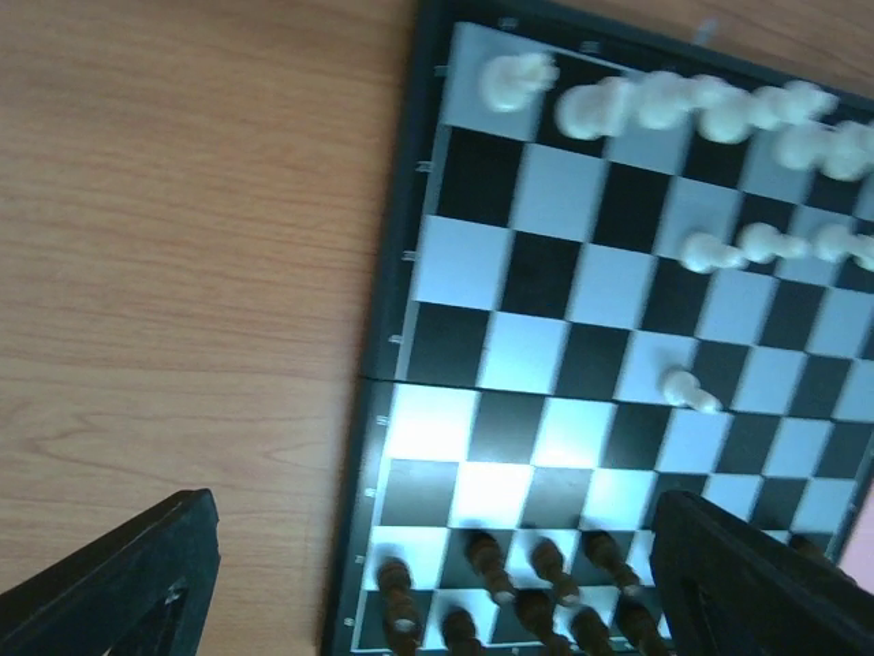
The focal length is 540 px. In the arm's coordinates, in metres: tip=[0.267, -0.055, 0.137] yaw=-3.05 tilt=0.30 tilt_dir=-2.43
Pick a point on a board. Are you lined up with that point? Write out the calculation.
Board: pixel (536, 299)
Where the gripper would land: (363, 345)
Error right in the image ~ 0.067 m
Error up in the image ~ 0.015 m
Image right, in the arm's axes = (cos(yaw), sin(yaw)) = (cos(-3.05), sin(-3.05)) = (-0.996, -0.091)
Image up, in the arm's axes = (-sin(yaw), cos(yaw)) = (0.091, -0.996)
Move = error right * image right + error up * image up = 0.067 * (-0.996, -0.091) + 0.015 * (0.091, -0.996) = (-0.065, -0.021) m
Goal = tip + move = (0.267, -0.055) + (-0.065, -0.021) = (0.202, -0.076) m
Distance to move = sqrt((-0.065)**2 + (-0.021)**2) = 0.068 m
Lined up (within 0.02 m)? 0.068 >= 0.02, so no
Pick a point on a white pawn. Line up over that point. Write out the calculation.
White pawn: pixel (680, 388)
Where the gripper would land: (363, 345)
Error right in the image ~ 0.135 m
Error up in the image ~ -0.026 m
Image right, in the arm's axes = (cos(yaw), sin(yaw)) = (cos(-3.05), sin(-3.05)) = (-0.996, -0.091)
Image up, in the arm's axes = (-sin(yaw), cos(yaw)) = (0.091, -0.996)
Move = error right * image right + error up * image up = 0.135 * (-0.996, -0.091) + (-0.026) * (0.091, -0.996) = (-0.137, 0.014) m
Goal = tip + move = (0.267, -0.055) + (-0.137, 0.014) = (0.130, -0.041) m
Distance to move = sqrt((-0.137)**2 + 0.014**2) = 0.138 m
Lined up to begin with (within 0.02 m)? 0.138 >= 0.02, so no
